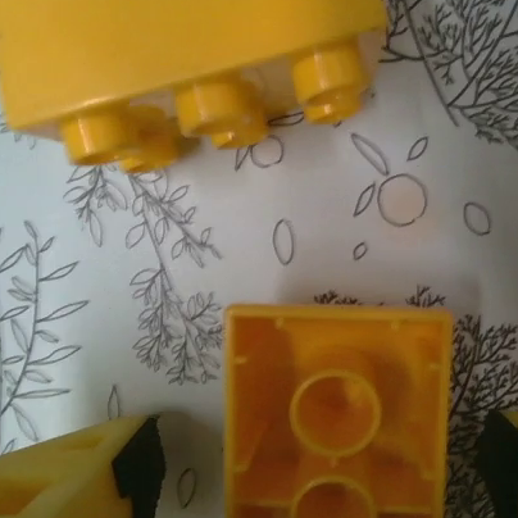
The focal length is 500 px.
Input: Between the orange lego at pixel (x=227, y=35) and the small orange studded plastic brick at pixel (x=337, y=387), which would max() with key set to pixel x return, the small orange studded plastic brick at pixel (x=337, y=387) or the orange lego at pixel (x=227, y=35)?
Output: The small orange studded plastic brick
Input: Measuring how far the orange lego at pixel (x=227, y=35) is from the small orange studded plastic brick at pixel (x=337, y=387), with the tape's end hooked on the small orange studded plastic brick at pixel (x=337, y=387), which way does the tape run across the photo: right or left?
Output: Left
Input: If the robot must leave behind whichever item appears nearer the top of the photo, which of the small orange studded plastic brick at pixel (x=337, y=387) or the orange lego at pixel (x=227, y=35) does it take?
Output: The small orange studded plastic brick
